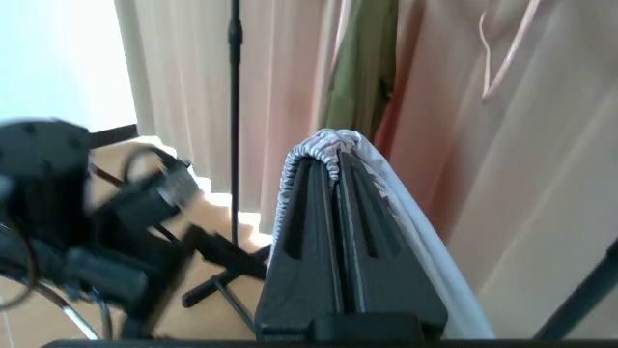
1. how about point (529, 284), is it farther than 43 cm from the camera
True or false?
True
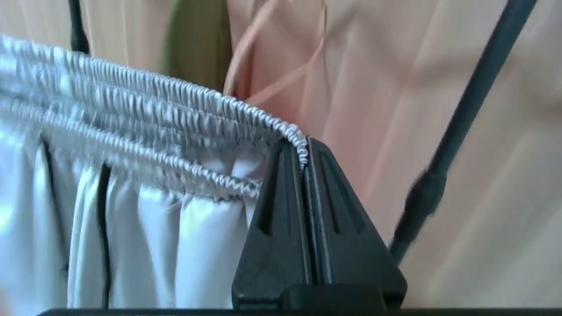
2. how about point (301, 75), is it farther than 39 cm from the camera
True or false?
True
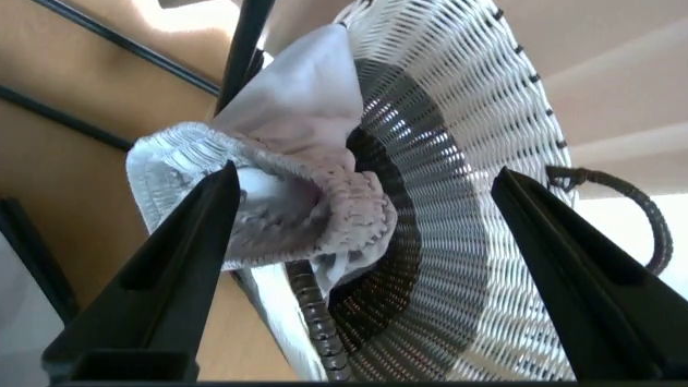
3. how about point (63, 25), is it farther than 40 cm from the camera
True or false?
True
